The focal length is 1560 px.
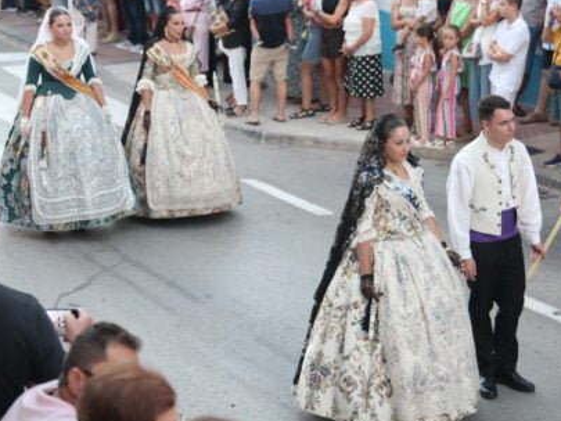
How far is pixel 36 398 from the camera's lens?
15.0 feet

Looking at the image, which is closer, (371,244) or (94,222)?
(371,244)

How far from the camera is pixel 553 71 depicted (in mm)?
14555

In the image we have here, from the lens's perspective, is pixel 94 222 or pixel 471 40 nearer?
pixel 94 222

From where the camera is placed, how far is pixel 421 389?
27.4 feet

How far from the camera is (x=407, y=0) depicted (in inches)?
642

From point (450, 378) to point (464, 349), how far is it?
0.19m

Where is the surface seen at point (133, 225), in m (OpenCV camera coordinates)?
(-1.20, 0.12, 12.83)

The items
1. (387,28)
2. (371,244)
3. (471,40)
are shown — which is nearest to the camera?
(371,244)

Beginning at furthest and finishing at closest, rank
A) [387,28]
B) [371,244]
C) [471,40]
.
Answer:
1. [387,28]
2. [471,40]
3. [371,244]

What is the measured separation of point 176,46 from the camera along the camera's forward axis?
12730 millimetres

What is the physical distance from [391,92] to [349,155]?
282 cm

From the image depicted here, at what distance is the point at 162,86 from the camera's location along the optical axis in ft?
41.7

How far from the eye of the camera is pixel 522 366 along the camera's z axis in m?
9.60

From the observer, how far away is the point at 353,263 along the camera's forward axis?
8.40 m

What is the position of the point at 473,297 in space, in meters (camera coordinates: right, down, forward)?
(1.11, 0.50, 9.07)

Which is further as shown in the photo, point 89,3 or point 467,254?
point 89,3

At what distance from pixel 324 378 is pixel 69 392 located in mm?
4063

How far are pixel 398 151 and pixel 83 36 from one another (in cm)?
1339

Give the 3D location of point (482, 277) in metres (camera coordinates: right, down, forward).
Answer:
(1.15, 0.38, 8.89)

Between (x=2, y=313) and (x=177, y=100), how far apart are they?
26.6 ft

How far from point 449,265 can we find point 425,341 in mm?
472

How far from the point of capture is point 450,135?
15485 millimetres
